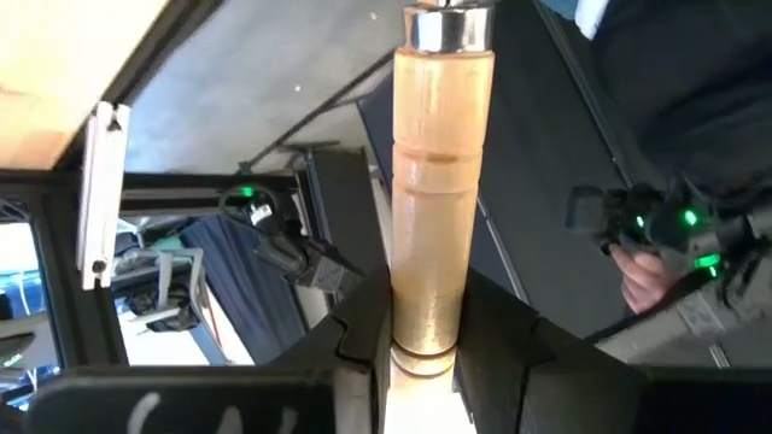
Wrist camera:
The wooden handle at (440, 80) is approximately 1.6 centimeters in width.
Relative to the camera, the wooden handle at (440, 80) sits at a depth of 6.6 centimeters.
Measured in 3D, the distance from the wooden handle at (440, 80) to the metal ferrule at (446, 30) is 0.8 centimeters.
